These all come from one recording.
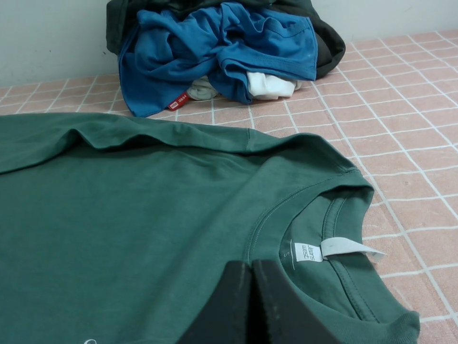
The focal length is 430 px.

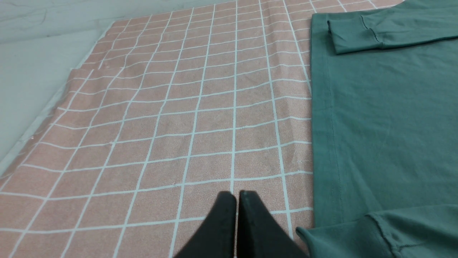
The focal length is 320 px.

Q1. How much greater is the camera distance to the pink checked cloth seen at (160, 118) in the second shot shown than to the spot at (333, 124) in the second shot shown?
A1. 6.7 centimetres

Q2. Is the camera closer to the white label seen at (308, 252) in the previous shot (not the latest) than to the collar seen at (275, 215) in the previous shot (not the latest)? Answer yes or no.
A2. Yes

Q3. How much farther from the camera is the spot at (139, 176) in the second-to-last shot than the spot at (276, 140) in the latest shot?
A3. 12.3 centimetres

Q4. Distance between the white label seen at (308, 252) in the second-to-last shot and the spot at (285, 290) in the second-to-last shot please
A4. 24.1 centimetres

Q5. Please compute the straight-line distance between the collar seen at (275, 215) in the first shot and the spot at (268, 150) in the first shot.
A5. 10.0 centimetres

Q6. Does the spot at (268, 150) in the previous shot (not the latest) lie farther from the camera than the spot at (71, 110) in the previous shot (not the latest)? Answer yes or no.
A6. No

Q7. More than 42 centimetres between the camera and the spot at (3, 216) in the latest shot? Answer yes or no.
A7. No

